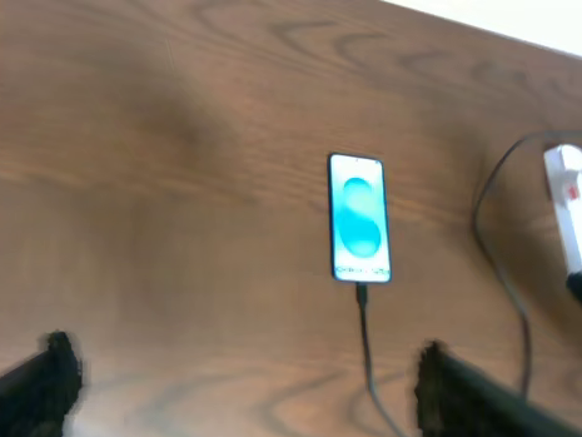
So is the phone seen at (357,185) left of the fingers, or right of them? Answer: Confirmed: right.
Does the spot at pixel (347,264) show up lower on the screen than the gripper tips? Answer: No.
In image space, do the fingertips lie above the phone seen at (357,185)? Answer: No.
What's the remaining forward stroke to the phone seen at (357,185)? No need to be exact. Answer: 41 cm ahead.
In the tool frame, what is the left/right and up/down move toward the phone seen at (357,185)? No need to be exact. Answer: Move the gripper 14 cm to the right and 11 cm down.
